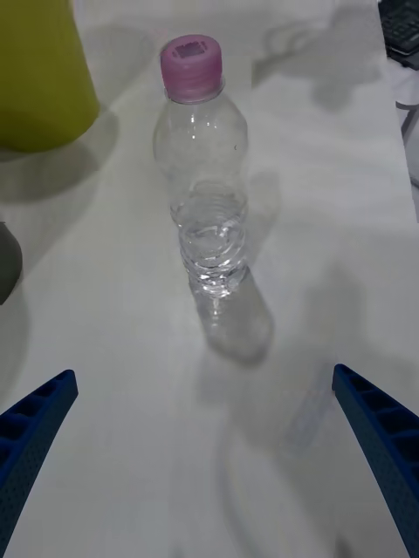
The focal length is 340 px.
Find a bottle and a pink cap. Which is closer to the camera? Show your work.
Bottle: pixel (201, 146), depth ≈ 20.1 cm
Pink cap: pixel (188, 68), depth ≈ 17.0 cm
Depths: 17.0 < 20.1
Closer to the camera: pink cap
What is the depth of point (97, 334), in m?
0.335
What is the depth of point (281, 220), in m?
0.384
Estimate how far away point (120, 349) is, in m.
0.326
